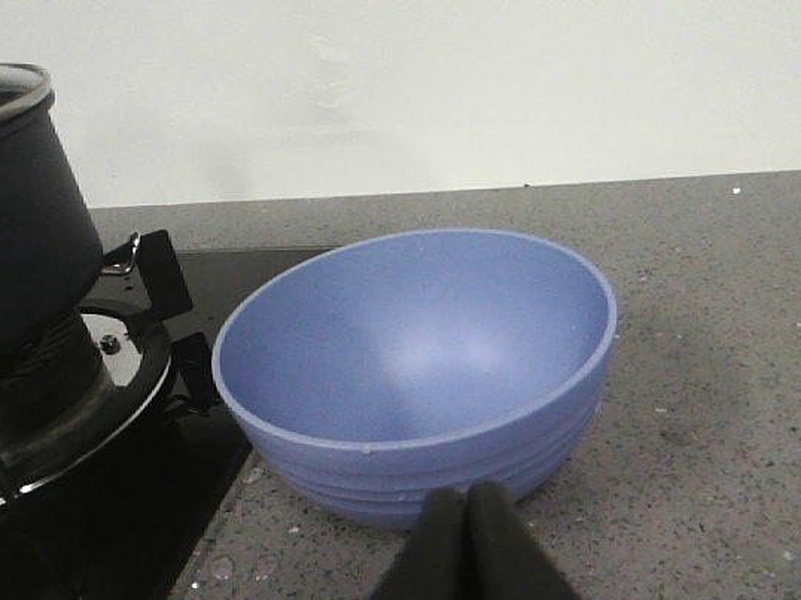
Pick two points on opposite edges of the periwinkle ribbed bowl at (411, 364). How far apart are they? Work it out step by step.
Actual size: about 12.8 cm
Edge pixels: (239, 423), (616, 323)
Size in the image = sqrt((616 - 239)^2 + (423 - 323)^2) = 390 px
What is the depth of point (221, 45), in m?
0.529
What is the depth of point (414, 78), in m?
0.534
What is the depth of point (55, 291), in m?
0.312
